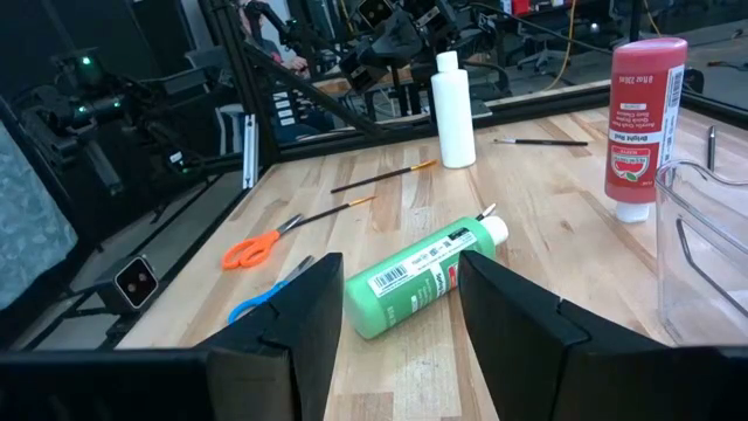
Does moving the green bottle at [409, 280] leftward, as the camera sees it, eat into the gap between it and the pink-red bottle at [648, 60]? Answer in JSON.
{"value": "no"}
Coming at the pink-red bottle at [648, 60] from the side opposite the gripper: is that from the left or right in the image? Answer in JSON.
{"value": "right"}
